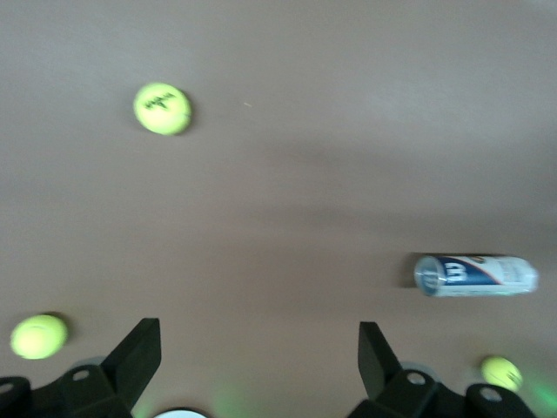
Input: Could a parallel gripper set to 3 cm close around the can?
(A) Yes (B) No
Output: B
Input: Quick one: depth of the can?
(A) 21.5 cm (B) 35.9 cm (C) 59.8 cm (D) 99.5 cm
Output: C
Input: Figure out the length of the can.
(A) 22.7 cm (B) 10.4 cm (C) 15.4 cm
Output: A
